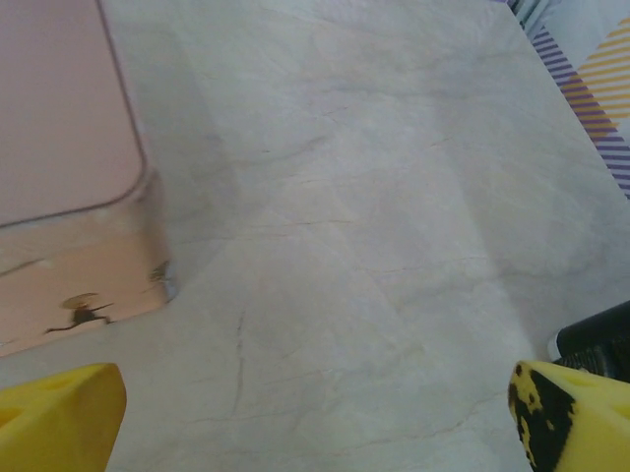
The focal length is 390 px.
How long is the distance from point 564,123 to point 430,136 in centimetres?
14.2

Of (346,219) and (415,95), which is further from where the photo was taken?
(415,95)

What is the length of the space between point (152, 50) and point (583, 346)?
0.322 meters

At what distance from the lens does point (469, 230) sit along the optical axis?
0.247m

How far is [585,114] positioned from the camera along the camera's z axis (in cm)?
41.1

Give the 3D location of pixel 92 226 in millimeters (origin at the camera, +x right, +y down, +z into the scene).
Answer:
(-63, -3, 111)

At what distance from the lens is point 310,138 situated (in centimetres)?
26.3

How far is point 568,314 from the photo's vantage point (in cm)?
22.7

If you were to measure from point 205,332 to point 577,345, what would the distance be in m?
0.175

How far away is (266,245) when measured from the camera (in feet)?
0.696

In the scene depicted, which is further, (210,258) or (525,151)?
(525,151)

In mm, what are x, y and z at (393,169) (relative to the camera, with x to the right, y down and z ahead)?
(56, -46, 263)

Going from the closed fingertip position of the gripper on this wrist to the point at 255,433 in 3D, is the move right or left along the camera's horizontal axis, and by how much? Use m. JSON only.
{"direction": "left", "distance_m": 0.025}

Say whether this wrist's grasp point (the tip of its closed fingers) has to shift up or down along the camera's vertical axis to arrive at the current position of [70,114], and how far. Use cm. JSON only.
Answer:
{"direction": "up", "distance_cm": 7.5}

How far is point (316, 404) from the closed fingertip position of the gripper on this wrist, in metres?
0.091

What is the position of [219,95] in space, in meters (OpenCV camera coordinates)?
(-0.063, -0.098, 0.267)

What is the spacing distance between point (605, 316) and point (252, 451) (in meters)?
0.166

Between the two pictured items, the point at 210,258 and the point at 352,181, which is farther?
the point at 352,181

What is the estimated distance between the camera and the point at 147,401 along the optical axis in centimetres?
16.1

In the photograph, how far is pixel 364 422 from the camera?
17.4 centimetres

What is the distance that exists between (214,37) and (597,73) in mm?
389

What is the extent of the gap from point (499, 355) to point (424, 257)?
0.215 ft

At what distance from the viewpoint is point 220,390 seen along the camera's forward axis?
0.555 feet

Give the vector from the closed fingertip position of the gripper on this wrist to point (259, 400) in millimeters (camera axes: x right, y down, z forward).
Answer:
(-24, 37, 77)

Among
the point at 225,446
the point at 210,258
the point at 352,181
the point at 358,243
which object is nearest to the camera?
the point at 225,446

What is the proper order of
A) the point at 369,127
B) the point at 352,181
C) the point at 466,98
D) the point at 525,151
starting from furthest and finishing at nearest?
the point at 466,98 → the point at 525,151 → the point at 369,127 → the point at 352,181

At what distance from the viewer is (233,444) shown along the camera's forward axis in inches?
6.27
